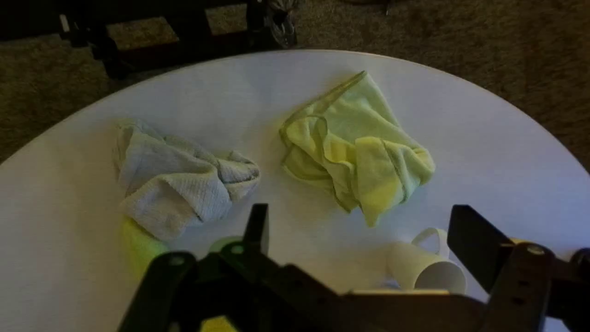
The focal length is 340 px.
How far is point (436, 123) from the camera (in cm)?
53.9
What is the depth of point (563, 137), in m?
1.41
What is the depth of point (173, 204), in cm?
44.2
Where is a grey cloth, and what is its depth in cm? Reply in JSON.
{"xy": [179, 184], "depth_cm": 42.8}
